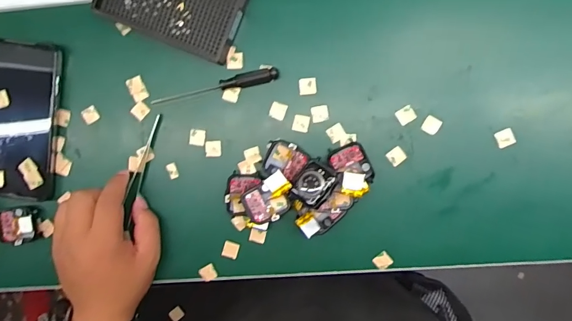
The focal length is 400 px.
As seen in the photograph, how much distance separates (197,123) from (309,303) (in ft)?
0.701

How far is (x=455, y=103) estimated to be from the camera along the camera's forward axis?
0.402 meters

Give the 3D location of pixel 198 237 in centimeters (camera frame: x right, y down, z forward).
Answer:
(-9.2, 8.2, 42.8)

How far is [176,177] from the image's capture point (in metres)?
0.426

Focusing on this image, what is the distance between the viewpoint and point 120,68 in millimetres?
435

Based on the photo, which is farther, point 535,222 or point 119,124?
point 119,124

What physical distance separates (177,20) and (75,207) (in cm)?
20.5

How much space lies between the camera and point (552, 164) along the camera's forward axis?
39.6 centimetres

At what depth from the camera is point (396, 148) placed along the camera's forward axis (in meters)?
0.407

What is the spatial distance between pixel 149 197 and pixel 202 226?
64 mm

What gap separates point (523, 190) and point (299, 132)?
0.751 feet

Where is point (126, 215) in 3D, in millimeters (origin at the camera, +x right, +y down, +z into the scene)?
(-162, 56, 412)

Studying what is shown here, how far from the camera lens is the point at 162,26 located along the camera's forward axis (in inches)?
15.91

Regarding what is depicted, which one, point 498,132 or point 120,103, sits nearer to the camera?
point 498,132

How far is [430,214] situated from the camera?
0.411 m

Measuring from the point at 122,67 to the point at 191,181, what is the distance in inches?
5.68

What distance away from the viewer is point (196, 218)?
16.83 inches

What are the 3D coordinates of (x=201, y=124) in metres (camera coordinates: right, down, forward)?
(-0.088, -0.037, 0.418)

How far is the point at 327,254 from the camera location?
1.396ft

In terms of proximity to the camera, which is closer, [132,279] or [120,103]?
[132,279]

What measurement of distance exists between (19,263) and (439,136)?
0.474 meters
